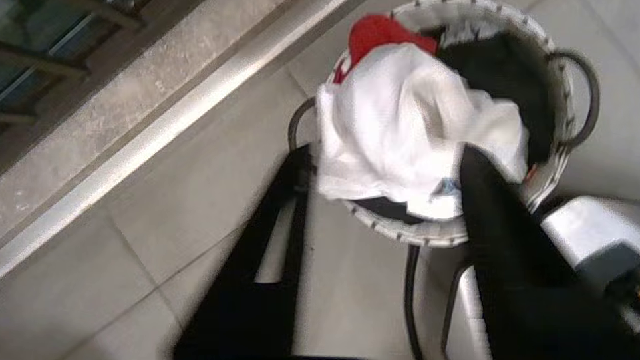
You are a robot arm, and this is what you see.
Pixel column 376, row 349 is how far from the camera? About 105.4cm.
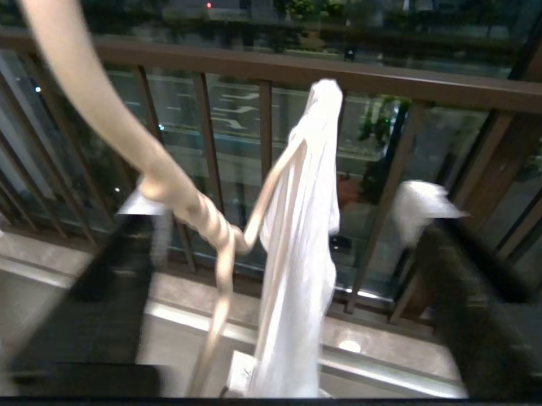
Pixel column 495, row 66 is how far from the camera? About 55.4cm.
